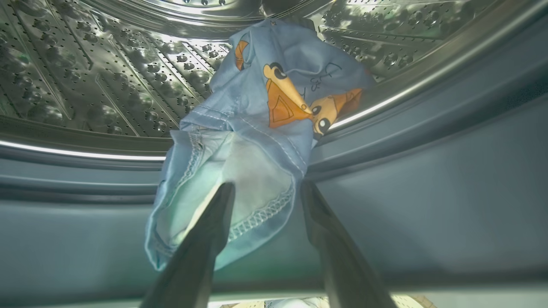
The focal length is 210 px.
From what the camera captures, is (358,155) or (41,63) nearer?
(358,155)

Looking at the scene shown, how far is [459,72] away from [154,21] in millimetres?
376

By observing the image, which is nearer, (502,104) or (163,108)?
(502,104)

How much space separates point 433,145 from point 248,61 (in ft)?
0.427

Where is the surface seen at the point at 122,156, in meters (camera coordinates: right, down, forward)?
(-0.098, 0.005, 0.136)

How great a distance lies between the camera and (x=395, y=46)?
220mm

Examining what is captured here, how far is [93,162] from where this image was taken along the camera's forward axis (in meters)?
0.129

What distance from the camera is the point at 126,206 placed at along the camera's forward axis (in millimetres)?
122

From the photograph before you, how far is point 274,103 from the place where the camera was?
142mm

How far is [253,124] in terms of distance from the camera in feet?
0.431

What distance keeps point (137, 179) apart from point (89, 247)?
0.140ft

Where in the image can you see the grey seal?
(428, 170)

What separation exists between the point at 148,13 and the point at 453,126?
0.391m

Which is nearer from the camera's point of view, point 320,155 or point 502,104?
point 502,104

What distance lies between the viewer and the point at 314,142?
12.3cm

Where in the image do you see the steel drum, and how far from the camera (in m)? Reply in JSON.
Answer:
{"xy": [107, 63], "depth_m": 0.261}

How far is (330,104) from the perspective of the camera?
0.131 m

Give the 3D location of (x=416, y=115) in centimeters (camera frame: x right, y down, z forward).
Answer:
(6.7, -1.6, 9.7)

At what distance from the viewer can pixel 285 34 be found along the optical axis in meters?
0.172
